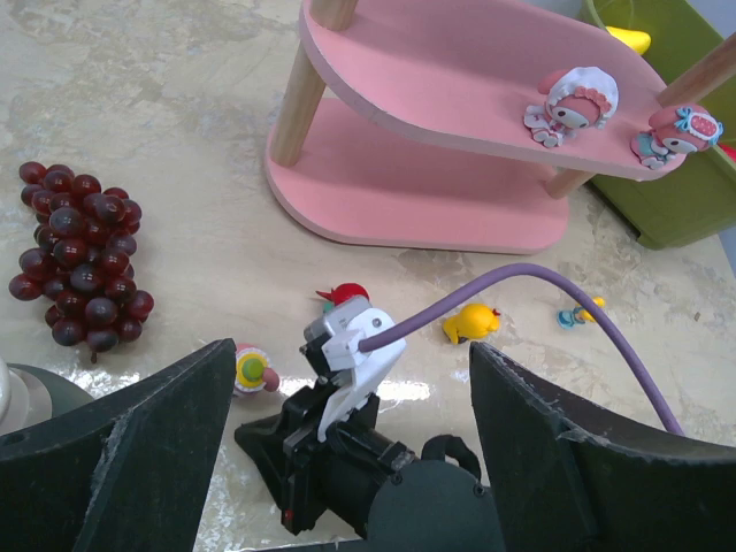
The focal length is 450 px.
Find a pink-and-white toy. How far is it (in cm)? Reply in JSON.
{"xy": [581, 92], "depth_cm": 30.2}
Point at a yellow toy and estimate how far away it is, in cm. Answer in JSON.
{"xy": [476, 321], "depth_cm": 43.5}
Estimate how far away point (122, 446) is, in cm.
7.8
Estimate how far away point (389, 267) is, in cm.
48.5
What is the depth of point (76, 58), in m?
0.440
